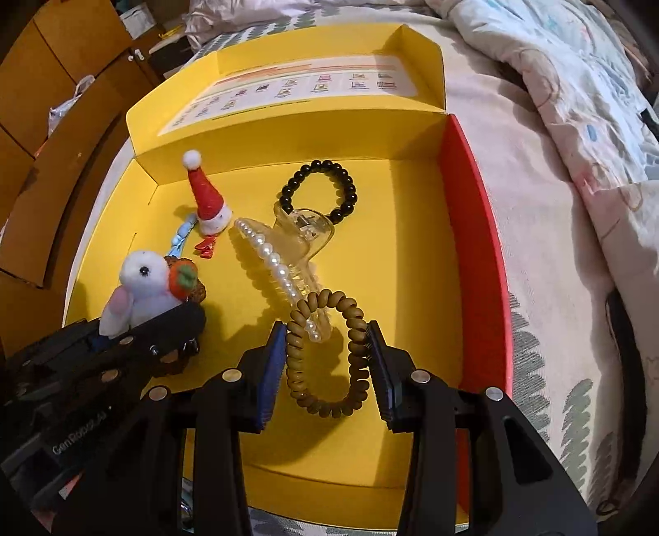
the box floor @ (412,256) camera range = 6.4 in
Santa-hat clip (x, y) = (208,198)
